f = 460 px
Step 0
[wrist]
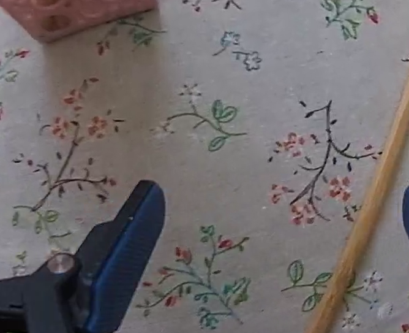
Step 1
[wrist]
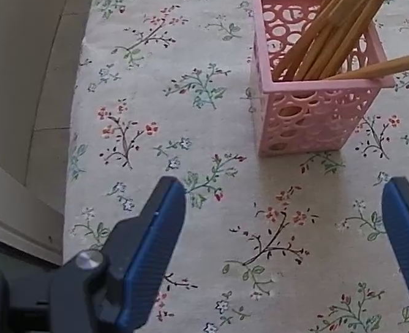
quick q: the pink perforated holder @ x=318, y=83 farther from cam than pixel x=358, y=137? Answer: Nope.
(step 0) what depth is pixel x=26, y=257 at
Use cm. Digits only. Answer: 16.4
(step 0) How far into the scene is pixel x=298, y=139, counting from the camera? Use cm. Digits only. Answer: 15.8
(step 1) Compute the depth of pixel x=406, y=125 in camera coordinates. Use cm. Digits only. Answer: 27.9
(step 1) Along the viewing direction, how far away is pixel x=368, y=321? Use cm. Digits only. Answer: 22.8
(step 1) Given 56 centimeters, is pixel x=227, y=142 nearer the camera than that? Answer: Yep.
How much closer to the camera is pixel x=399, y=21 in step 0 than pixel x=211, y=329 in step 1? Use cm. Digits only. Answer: 7.7
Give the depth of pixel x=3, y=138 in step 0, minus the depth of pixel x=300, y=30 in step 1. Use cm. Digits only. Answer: -6.7
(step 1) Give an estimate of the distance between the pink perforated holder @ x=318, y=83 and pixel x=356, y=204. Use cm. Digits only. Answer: 11.5
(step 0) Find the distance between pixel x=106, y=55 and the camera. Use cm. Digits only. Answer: 17.0
